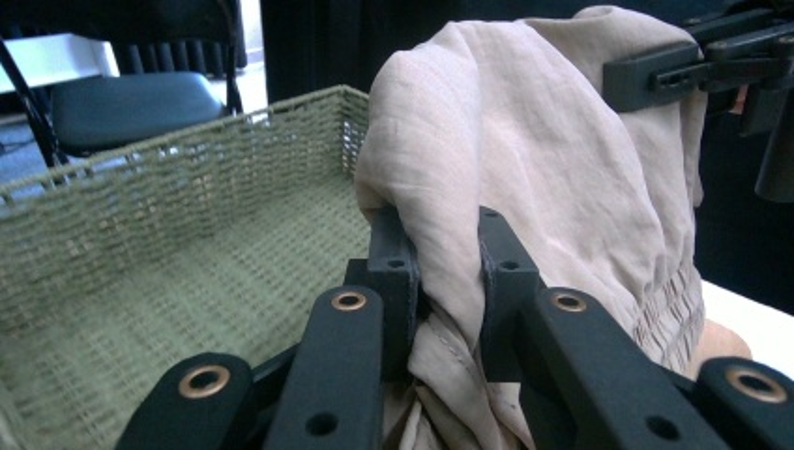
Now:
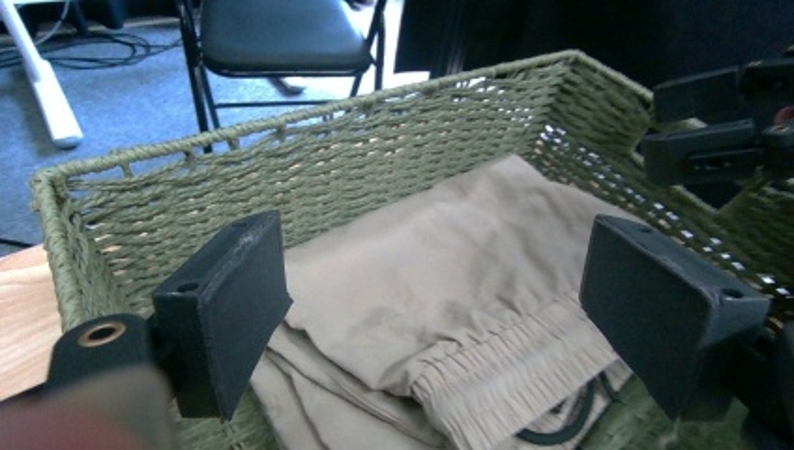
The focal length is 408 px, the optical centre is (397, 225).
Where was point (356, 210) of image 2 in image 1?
[185, 230]
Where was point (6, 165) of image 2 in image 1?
out of view
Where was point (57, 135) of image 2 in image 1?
out of view
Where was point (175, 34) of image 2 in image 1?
[28, 129]
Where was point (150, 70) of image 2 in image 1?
[7, 169]
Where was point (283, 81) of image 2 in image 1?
hidden
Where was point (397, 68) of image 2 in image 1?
hidden
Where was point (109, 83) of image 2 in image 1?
out of view
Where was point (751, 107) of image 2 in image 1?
hidden
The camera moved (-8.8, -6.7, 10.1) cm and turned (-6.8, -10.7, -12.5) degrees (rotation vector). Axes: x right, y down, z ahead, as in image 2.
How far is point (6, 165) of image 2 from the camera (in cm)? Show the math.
Match in image 1: out of view, so can't triangulate
Depth ~ 111.9 cm
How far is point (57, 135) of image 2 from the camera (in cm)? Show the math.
Match in image 1: out of view, so can't triangulate
Depth ~ 116.9 cm
